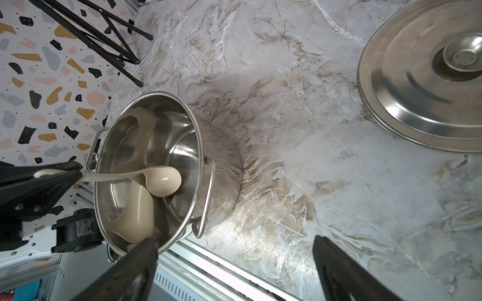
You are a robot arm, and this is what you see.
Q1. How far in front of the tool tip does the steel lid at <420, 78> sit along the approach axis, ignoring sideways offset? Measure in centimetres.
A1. 23.3 cm

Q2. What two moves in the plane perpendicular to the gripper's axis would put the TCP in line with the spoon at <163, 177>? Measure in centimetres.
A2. left: 17.4 cm; down: 13.9 cm

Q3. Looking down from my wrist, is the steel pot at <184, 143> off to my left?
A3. yep

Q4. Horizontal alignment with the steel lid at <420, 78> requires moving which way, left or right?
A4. right

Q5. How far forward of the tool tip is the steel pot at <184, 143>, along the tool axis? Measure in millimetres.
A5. 351 mm

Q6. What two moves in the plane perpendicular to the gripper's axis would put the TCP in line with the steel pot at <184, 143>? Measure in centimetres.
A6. left: 14.6 cm; down: 10.2 cm

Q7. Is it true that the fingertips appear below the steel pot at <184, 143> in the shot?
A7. yep

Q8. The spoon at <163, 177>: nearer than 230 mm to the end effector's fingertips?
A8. nope

